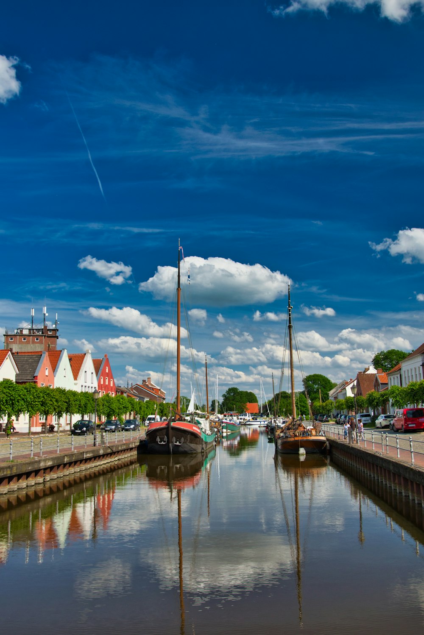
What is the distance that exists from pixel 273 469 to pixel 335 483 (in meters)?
7.65

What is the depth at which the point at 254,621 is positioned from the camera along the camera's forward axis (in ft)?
28.9

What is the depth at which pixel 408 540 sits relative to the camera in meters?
14.6

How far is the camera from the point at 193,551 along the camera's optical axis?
1366 cm

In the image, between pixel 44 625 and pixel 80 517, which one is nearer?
pixel 44 625

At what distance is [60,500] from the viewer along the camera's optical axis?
21.8m

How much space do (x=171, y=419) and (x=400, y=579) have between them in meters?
32.1

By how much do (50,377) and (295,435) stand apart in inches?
1359

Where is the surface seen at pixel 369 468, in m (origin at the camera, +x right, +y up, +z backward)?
(7.78, -7.47, -28.33)

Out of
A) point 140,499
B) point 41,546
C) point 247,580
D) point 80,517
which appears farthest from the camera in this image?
point 140,499

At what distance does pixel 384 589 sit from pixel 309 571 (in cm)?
173

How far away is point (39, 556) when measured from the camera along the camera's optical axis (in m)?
13.1

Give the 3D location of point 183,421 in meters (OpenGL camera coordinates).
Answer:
(-2.26, -8.19, -45.16)

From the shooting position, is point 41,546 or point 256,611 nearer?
point 256,611

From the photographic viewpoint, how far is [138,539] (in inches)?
592

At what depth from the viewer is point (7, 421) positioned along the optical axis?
46.4 metres

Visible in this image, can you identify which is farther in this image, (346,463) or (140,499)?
(346,463)

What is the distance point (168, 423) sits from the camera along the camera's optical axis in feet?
138

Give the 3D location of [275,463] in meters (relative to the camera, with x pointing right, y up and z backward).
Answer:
(4.31, -9.95, -38.84)

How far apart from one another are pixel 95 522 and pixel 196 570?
6560 mm

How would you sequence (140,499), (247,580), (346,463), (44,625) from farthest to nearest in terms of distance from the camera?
(346,463) > (140,499) > (247,580) > (44,625)

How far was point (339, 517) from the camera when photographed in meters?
18.0

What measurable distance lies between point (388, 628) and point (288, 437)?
36.6 m
